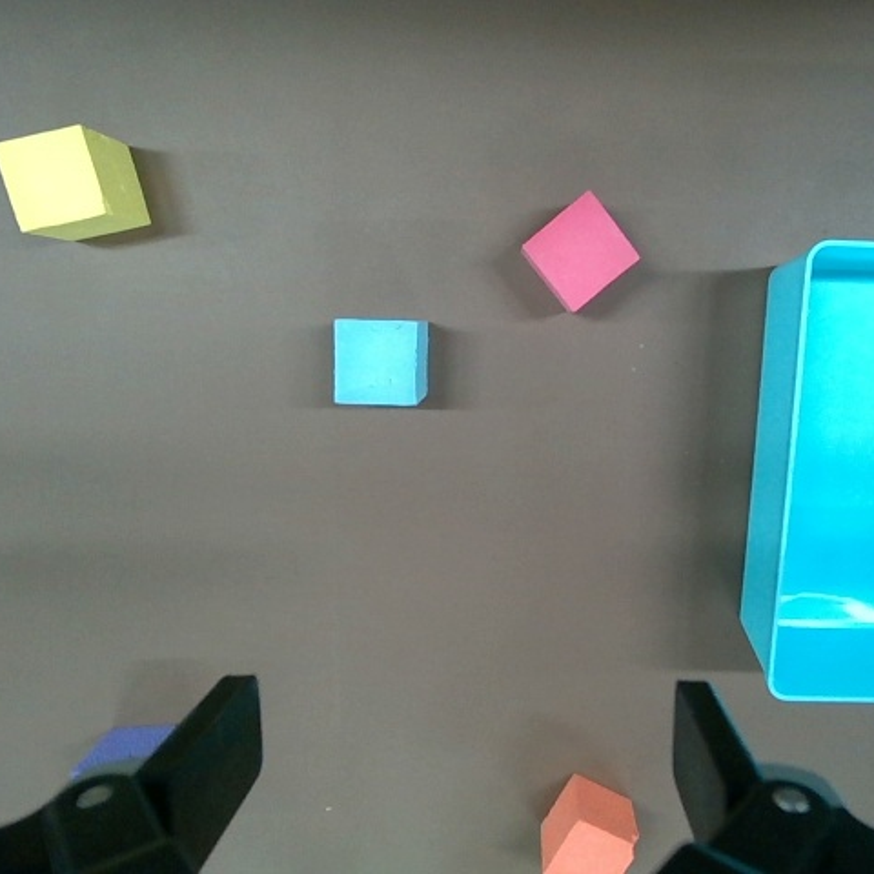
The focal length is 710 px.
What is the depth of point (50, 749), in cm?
62.5
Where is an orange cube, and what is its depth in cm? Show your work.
Pixel: (590, 833)
Edges: (543, 823), (636, 823)
Span in pixels = 636 - 543 = 93 px
Physical span ≈ 8.2 cm
Depth = focal length · physical span / span in pixels = 710 · 8.2 / 93 = 62.6 cm
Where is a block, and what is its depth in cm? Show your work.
Pixel: (71, 182)
Edges: (59, 130), (83, 236)
Span in pixels = √((83 - 59)² + (236 - 130)²) = 109 px
Physical span ≈ 7.2 cm
Depth = focal length · physical span / span in pixels = 710 · 7.2 / 109 = 46.9 cm
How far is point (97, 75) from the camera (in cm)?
52.7
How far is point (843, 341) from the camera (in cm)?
55.9
